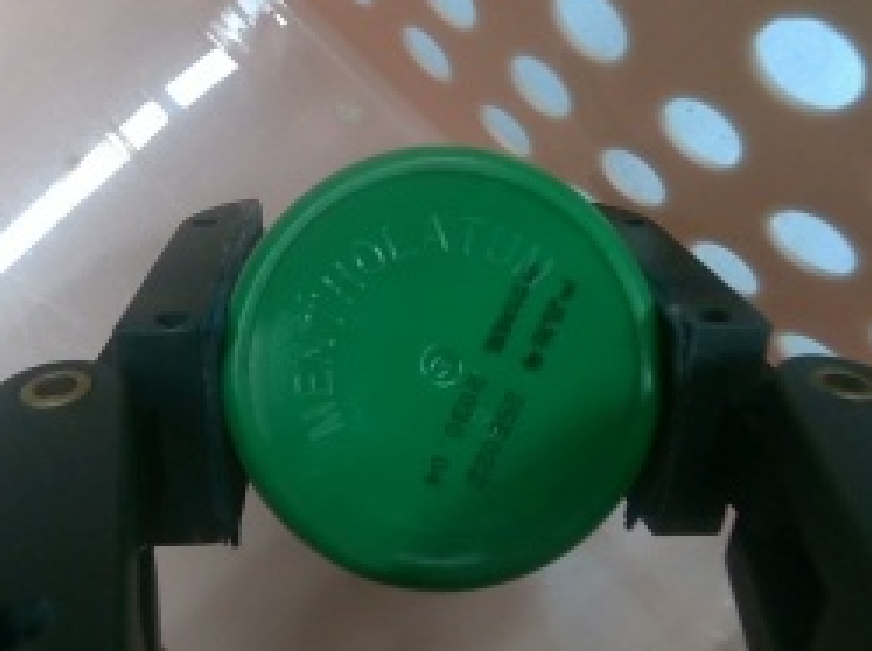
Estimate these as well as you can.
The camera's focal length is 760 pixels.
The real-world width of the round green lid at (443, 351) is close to 4.3 cm.
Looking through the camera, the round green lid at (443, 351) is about 7.5 cm away.
